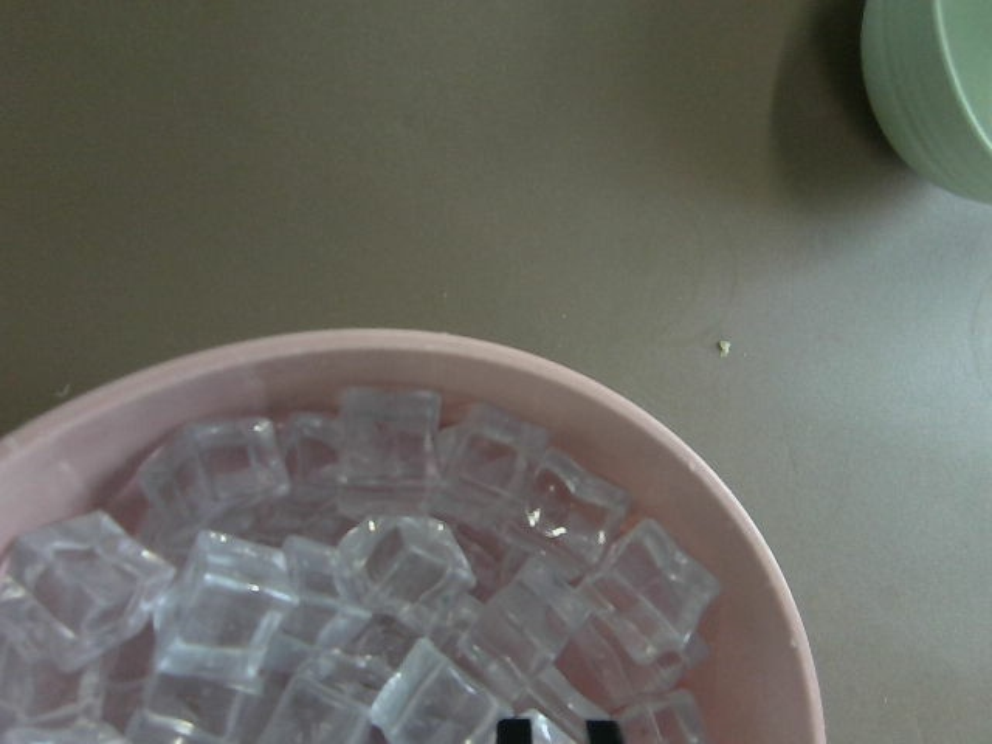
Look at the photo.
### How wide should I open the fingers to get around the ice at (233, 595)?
2.3 centimetres

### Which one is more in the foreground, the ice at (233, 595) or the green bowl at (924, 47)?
the ice

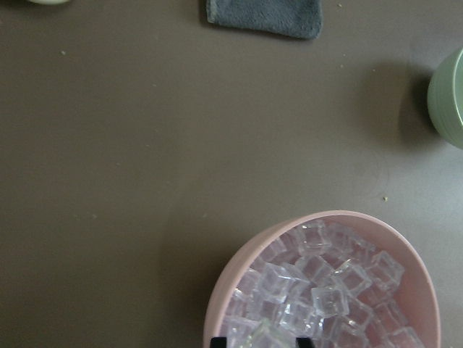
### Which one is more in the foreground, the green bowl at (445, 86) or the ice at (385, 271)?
the ice

